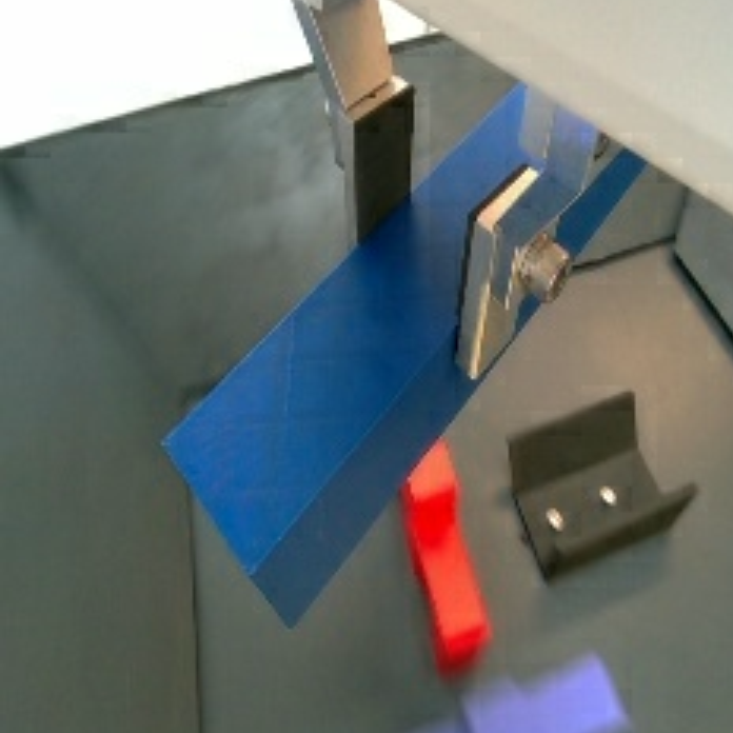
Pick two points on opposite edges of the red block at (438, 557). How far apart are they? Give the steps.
Real span ≈ 3.4 cm
Edges: (416, 562), (465, 552)
Apparent span = √((465 - 416)² + (562 - 552)²) = 50 px
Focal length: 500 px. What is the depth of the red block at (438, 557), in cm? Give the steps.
Distance = focal length × real span / apparent span = 500 × 3.4 / 50 = 34.0 cm
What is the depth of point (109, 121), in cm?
44.9
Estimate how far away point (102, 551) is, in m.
0.356
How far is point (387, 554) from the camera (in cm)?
41.2
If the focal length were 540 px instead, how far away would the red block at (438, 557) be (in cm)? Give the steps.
Distance = focal length × real span / apparent span = 540 × 3.4 / 50 = 36.7 cm
